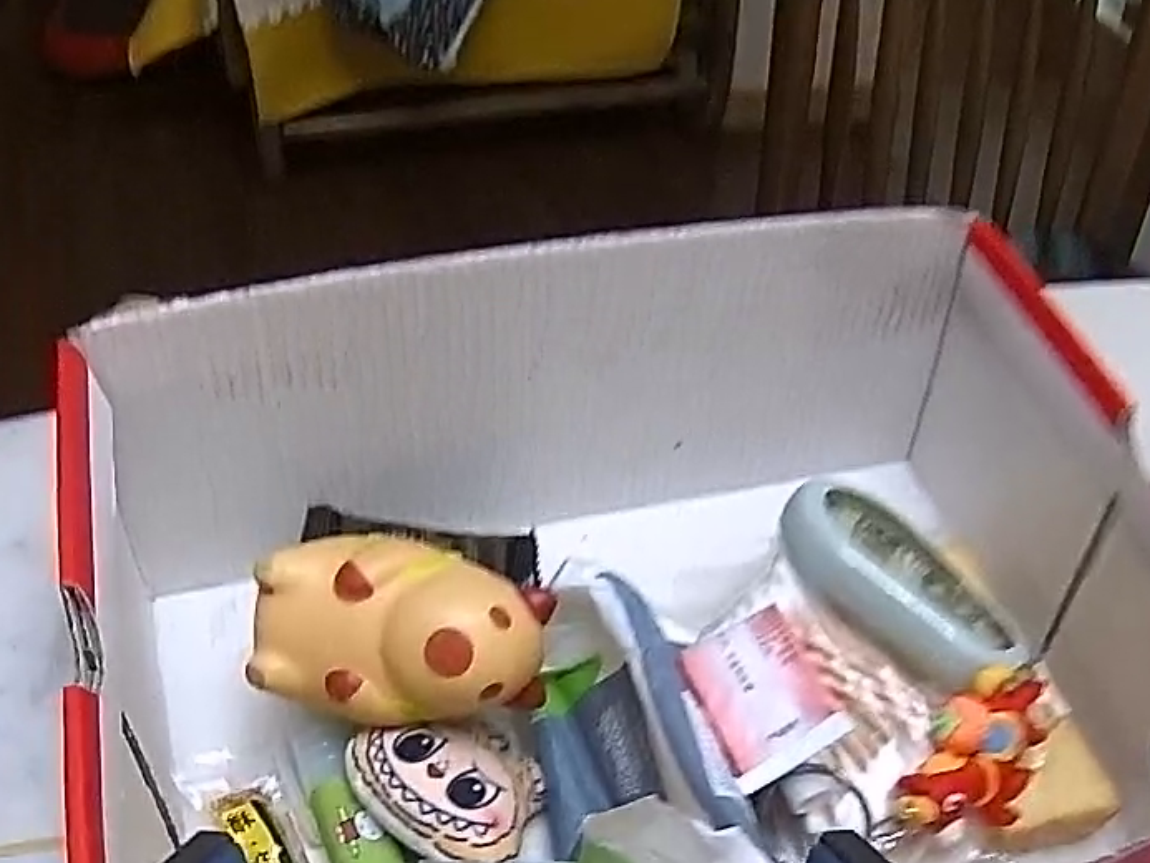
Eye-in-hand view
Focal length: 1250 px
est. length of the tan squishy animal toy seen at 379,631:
7.4 cm.
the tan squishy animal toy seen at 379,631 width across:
4.8 cm.
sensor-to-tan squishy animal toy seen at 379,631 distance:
30.8 cm.
